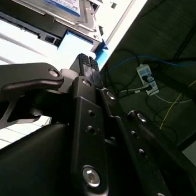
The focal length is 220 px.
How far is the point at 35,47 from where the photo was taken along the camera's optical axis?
0.353 m

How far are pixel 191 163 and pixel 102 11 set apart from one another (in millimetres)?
273

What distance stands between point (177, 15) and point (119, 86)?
20.79 inches

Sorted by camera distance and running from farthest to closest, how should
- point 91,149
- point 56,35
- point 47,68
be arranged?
point 56,35 > point 47,68 > point 91,149

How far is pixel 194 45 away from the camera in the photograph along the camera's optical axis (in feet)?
4.330

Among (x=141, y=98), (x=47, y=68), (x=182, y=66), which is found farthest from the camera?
(x=141, y=98)

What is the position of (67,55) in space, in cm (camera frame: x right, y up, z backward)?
(-2.7, 3.8, -19.3)

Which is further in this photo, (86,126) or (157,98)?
(157,98)

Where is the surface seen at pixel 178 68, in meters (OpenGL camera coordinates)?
(0.489, 0.181, -1.418)

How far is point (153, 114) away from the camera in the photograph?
1.637 m

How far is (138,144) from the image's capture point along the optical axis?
93 millimetres

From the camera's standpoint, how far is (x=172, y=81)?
1457mm

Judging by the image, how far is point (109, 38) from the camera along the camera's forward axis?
362 mm

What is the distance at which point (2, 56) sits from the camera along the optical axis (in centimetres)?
35.5

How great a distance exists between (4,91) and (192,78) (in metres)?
1.531

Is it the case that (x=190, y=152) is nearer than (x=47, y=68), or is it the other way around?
(x=47, y=68)

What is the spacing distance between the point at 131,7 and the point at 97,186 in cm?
31.4

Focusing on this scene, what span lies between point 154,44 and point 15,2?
1.229 metres

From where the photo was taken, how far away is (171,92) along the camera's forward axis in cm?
152.6

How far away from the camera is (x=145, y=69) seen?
139.4 centimetres

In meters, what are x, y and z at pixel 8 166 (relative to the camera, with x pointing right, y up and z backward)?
(-0.026, -0.020, -0.062)

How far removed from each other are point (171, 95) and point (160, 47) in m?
0.374

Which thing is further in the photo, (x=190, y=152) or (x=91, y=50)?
(x=190, y=152)
